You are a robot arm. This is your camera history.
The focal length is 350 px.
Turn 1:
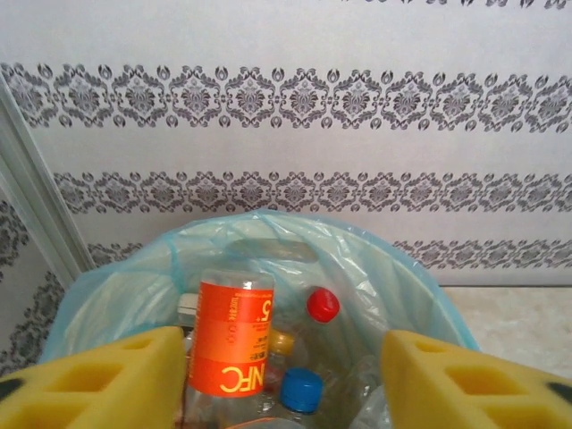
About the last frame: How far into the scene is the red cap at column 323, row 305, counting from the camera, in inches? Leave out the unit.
12.9
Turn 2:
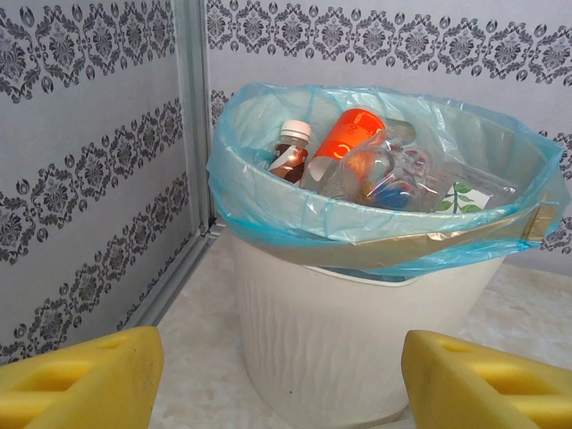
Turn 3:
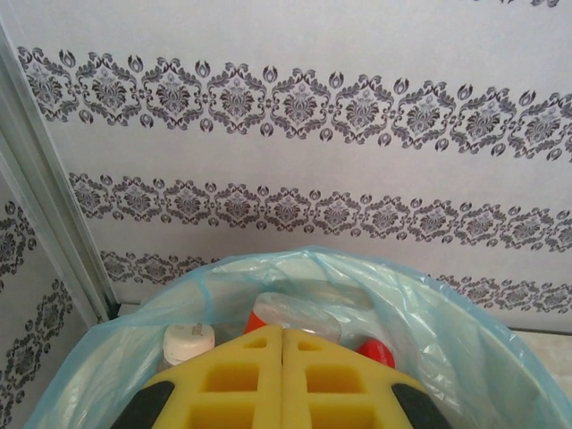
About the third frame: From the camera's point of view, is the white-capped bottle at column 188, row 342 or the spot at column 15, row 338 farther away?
spot at column 15, row 338
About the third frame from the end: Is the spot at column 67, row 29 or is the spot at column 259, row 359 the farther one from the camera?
spot at column 67, row 29
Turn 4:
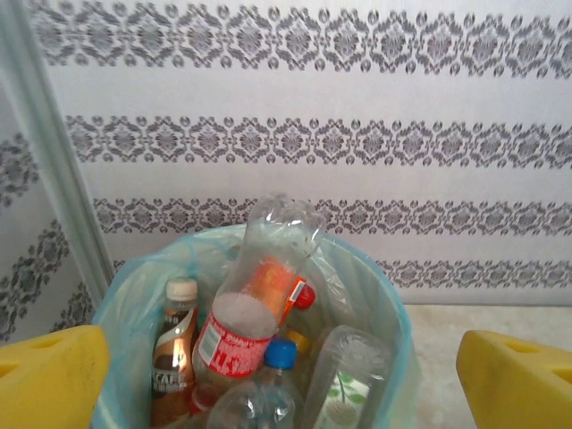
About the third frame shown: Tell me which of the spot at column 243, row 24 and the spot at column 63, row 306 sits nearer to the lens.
spot at column 243, row 24
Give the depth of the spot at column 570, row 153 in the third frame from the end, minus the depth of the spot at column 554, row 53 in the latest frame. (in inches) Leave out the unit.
2.8
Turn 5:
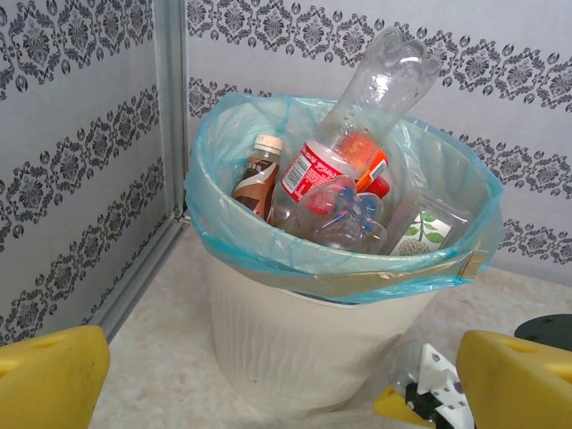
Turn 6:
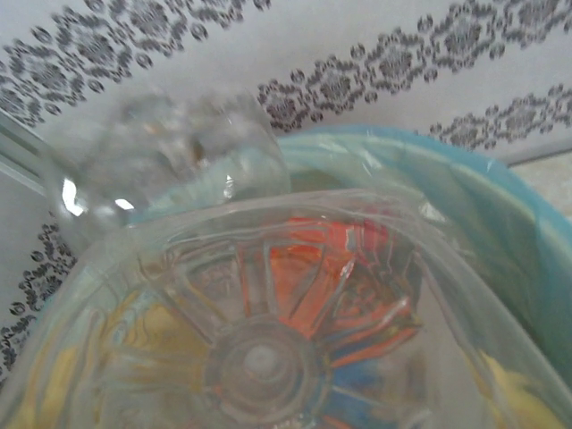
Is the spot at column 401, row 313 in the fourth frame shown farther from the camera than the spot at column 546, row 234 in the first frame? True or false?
False
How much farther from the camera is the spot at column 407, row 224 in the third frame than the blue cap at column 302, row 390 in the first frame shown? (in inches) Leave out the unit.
7.2
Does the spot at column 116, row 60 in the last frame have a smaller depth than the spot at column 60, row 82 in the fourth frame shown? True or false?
True
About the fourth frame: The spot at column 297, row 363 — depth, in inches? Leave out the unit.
13.9
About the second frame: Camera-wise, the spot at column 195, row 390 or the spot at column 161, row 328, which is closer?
spot at column 195, row 390
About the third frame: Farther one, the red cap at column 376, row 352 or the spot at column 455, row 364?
red cap at column 376, row 352
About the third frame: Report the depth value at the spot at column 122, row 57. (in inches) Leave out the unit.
12.1
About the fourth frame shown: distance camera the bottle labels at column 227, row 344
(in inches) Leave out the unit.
11.7
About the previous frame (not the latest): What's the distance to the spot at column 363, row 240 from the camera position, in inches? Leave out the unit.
9.0
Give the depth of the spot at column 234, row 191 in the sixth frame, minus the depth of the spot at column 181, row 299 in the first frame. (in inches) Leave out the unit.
-2.9
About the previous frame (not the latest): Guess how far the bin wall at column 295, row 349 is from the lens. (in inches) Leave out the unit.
12.1
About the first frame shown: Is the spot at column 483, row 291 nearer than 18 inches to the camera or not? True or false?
False
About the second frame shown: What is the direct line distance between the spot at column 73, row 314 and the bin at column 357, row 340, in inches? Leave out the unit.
13.6
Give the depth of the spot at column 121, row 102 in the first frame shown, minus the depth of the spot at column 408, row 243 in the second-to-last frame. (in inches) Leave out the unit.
4.0
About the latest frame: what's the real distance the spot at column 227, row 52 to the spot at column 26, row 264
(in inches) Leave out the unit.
12.0
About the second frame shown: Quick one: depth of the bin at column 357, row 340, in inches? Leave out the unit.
10.3
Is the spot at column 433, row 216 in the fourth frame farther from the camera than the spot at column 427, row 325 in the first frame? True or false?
True
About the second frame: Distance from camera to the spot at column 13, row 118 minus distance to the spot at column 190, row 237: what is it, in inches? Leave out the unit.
-16.5
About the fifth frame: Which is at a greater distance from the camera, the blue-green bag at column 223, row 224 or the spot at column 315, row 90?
spot at column 315, row 90
